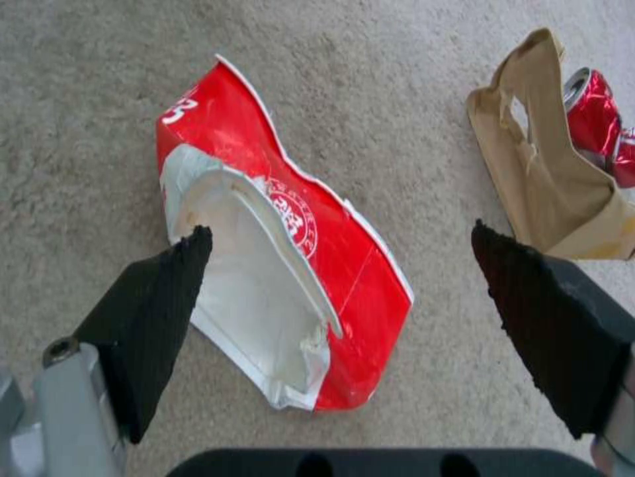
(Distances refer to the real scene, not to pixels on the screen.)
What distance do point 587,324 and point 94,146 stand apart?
0.203 metres

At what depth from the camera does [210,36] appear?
0.207m

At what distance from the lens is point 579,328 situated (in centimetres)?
7.7

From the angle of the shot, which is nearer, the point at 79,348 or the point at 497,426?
the point at 79,348

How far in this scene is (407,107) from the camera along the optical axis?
0.274m

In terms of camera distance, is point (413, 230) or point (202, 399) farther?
point (413, 230)

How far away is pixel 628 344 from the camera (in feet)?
0.225

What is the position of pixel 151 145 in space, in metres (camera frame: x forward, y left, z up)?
(0.175, 0.091, 0.038)

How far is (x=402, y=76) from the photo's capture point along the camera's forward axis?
283 millimetres

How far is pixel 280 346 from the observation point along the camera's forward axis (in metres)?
0.161

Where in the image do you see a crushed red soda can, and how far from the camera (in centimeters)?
(595, 120), 35.8 centimeters

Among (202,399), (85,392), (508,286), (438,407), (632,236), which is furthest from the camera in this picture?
(632,236)

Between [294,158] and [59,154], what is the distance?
0.123 m

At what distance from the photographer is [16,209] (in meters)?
0.140

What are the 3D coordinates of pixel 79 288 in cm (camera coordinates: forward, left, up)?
(14.1, 10.5, -1.6)

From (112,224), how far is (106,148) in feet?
0.105

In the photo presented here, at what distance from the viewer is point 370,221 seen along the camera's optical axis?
8.70 inches

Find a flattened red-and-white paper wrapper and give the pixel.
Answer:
(278,231)

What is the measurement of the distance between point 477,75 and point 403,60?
0.108 metres
